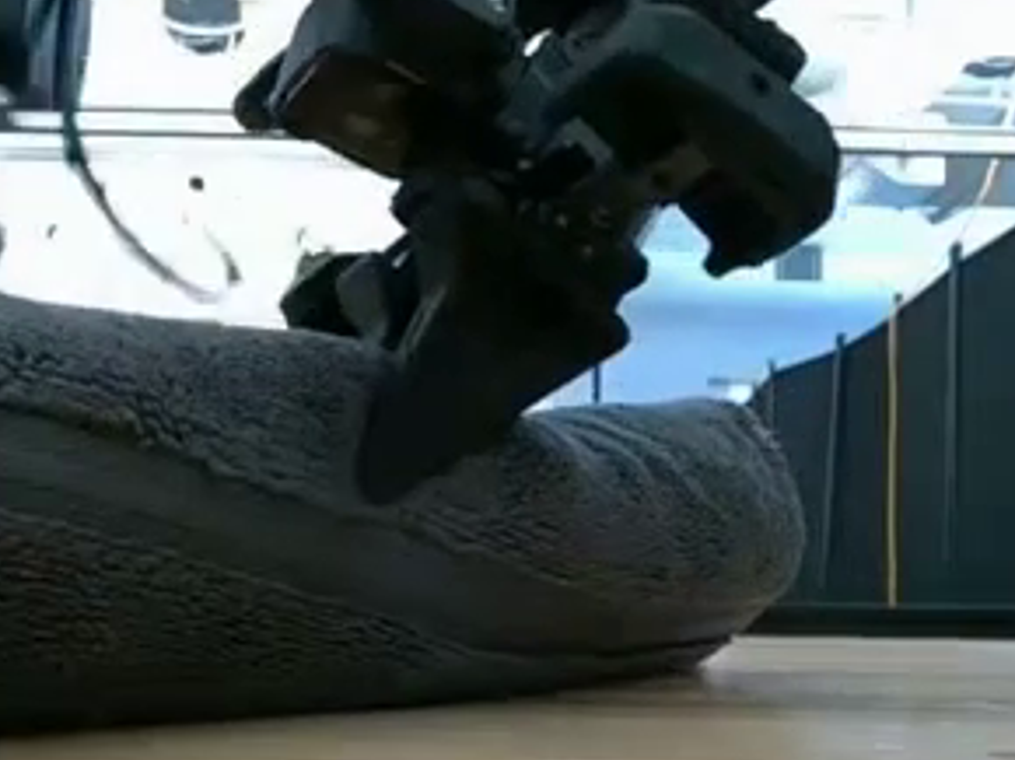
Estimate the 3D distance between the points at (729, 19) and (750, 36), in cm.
1.0
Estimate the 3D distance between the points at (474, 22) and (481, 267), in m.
0.059
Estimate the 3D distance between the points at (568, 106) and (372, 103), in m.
0.074
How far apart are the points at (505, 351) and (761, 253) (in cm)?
6.8
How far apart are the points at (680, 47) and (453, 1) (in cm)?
6.6
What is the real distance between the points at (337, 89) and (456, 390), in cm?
8.9
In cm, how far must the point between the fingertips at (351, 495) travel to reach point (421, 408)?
2.7
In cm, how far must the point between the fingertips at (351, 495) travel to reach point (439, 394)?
3.3
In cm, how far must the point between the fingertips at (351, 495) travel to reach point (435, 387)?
3.3
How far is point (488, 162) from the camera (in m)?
0.304
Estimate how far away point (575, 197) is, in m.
0.286
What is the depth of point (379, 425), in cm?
27.3
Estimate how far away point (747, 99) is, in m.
0.243
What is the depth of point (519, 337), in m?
0.294
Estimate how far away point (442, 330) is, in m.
0.279
